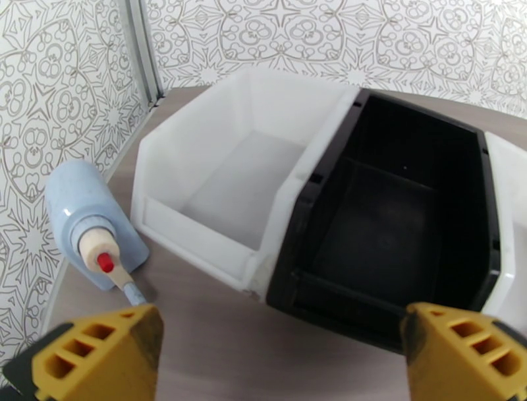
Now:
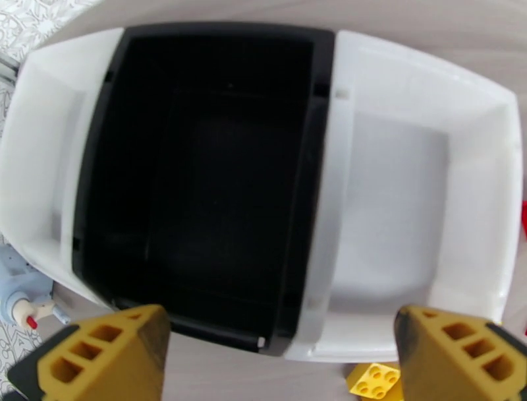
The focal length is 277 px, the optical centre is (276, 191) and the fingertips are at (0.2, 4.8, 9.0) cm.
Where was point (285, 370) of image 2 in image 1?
out of view
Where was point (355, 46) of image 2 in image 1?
[497, 142]
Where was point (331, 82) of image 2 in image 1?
[491, 165]
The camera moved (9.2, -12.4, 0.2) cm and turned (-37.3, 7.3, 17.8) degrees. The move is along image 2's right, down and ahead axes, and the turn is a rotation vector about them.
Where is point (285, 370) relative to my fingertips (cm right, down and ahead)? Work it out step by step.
Same point in image 1: out of view, so can't triangulate
Estimated depth ≈ 17.8 cm
Right of the camera ≈ 0.7 cm
Down from the camera ≈ 13.8 cm
From the fingertips = (right, down, depth) - fingertips = (0.7, 13.8, 17.8) - (0.2, 4.8, 9.0) = (0.5, 9.0, 8.8) cm
Between the fingers? no
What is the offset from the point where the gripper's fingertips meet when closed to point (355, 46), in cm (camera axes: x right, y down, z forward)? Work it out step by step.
Same point in image 1: (497, 142)
Lens distortion: too large to triangulate
Estimated depth ≈ 11.1 cm
Right of the camera ≈ 3.7 cm
Down from the camera ≈ -6.8 cm
From the fingertips = (right, down, depth) - fingertips = (3.7, -6.8, 11.1) - (0.2, 4.8, 9.0) = (3.5, -11.6, 2.1) cm
Between the fingers? no
